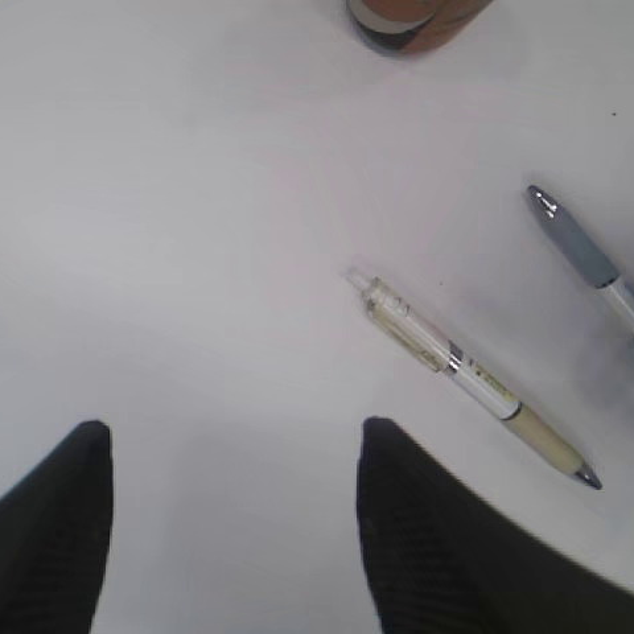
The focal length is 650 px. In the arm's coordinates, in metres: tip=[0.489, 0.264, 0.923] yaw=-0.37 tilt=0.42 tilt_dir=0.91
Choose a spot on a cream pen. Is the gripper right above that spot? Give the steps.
Cream pen: pixel (469, 377)
Where the gripper would land: (185, 383)
Gap right in the image: about 0.123 m
Gap up in the image: about 0.004 m
Image right, in the arm's axes = (cos(yaw), sin(yaw)) = (cos(-0.37), sin(-0.37)) = (0.932, -0.362)
Image up, in the arm's axes = (-sin(yaw), cos(yaw)) = (0.362, 0.932)
Move = gap right * image right + gap up * image up = 0.123 * (0.932, -0.362) + 0.004 * (0.362, 0.932) = (0.116, -0.041) m
Goal = tip + move = (0.489, 0.264) + (0.116, -0.041) = (0.605, 0.223) m
Distance to move = sqrt(0.116^2 + (-0.041)^2) = 0.123 m
Lined up (within 0.02 m)? 0.123 >= 0.02, so no
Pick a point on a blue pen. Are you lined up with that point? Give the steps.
Blue pen: pixel (587, 256)
Where the gripper would land: (185, 383)
Gap right in the image: about 0.179 m
Gap up in the image: about 0.056 m
Image right, in the arm's axes = (cos(yaw), sin(yaw)) = (cos(-0.37), sin(-0.37)) = (0.932, -0.362)
Image up, in the arm's axes = (-sin(yaw), cos(yaw)) = (0.362, 0.932)
Move = gap right * image right + gap up * image up = 0.179 * (0.932, -0.362) + 0.056 * (0.362, 0.932) = (0.187, -0.013) m
Goal = tip + move = (0.489, 0.264) + (0.187, -0.013) = (0.676, 0.251) m
Distance to move = sqrt(0.187^2 + (-0.013)^2) = 0.187 m
Lined up (within 0.02 m)? 0.187 >= 0.02, so no
